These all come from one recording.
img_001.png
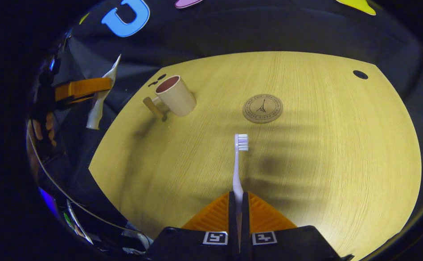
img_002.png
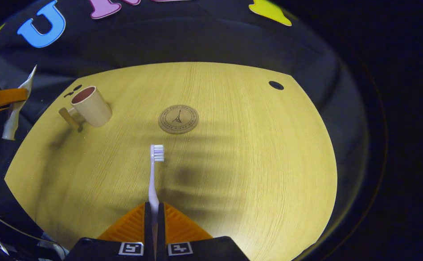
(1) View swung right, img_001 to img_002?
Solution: yes
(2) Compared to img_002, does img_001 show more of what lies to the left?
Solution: yes
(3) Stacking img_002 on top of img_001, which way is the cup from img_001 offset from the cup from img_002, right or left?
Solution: right
